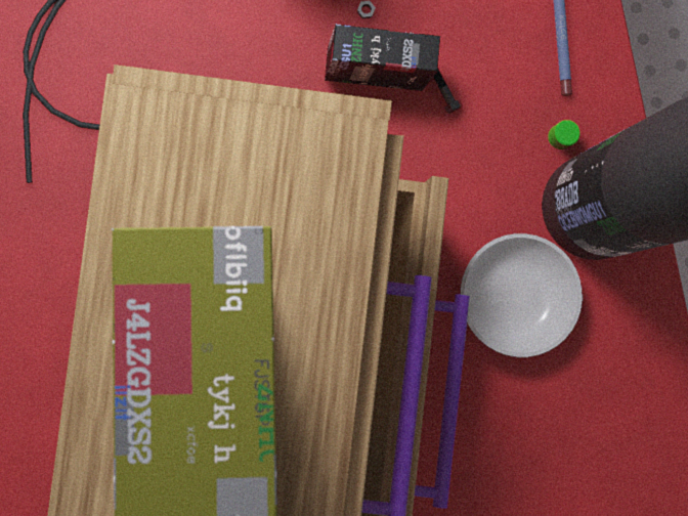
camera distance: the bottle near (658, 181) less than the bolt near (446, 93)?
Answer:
Yes.
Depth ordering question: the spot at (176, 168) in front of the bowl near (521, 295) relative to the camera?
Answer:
Yes.
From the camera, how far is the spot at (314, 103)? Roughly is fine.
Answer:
Approximately 69 centimeters.
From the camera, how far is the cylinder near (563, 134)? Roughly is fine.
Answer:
Approximately 97 centimeters.
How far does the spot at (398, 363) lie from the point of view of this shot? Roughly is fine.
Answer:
Approximately 85 centimeters.
